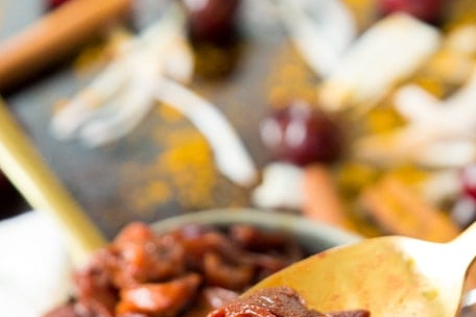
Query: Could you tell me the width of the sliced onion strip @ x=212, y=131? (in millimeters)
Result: 8mm
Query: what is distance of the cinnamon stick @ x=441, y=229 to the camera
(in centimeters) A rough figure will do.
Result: 45cm
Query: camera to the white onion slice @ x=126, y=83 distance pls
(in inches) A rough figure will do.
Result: 20in
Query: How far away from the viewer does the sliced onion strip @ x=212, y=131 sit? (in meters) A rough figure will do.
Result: 0.49m
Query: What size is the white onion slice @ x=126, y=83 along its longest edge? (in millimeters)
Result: 50mm
